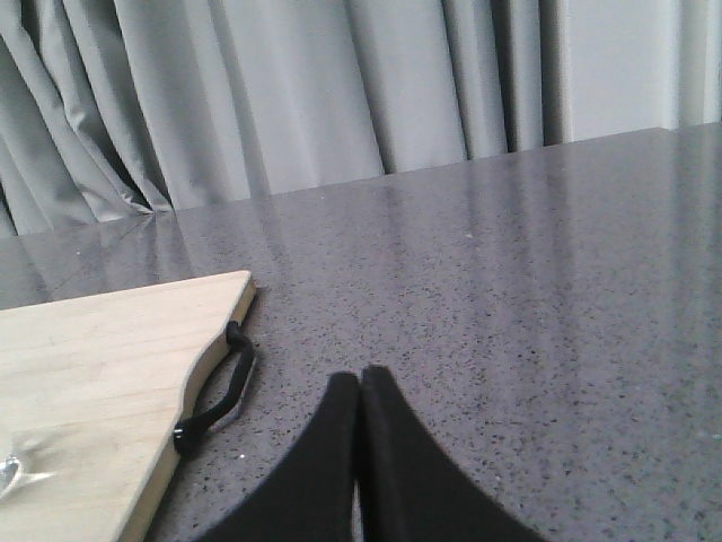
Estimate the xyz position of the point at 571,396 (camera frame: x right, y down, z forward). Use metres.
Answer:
(0.096, 0.064, 0.258)

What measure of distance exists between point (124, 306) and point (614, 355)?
13.12 inches

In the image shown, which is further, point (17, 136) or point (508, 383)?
point (17, 136)

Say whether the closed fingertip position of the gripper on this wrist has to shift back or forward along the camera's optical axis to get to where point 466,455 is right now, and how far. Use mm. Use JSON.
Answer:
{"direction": "forward", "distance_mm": 118}

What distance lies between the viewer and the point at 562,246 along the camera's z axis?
418 millimetres

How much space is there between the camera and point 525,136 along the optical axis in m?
0.723

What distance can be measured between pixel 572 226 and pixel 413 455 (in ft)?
1.346

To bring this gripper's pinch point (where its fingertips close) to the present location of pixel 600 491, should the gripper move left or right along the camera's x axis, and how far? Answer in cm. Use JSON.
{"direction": "right", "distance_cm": 8.7}

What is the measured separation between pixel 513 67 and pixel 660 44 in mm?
172

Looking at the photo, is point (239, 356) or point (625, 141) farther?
point (625, 141)

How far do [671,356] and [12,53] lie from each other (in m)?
0.759

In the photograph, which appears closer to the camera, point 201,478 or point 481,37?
point 201,478

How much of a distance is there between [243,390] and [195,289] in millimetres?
139

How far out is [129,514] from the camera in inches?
8.40

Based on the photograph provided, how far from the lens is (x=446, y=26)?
0.675 metres

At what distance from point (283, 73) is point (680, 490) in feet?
2.067

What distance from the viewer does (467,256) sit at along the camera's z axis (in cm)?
43.2

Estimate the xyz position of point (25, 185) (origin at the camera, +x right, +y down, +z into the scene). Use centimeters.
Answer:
(-46.0, -9.9, 75.4)

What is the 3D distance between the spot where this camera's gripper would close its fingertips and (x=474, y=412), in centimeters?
15.6

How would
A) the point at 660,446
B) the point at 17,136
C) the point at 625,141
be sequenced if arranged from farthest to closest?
1. the point at 17,136
2. the point at 625,141
3. the point at 660,446

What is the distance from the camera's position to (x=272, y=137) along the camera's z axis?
75.3cm

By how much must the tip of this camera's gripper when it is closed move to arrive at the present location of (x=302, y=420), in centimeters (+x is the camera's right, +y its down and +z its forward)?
(-3.2, 4.9, 15.9)

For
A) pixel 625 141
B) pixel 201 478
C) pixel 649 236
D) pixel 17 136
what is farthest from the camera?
pixel 17 136

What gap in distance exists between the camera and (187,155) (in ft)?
2.428

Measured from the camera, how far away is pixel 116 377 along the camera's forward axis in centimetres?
31.4

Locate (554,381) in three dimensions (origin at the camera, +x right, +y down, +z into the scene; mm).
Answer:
(93, 60, 271)

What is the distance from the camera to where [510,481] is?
0.219m
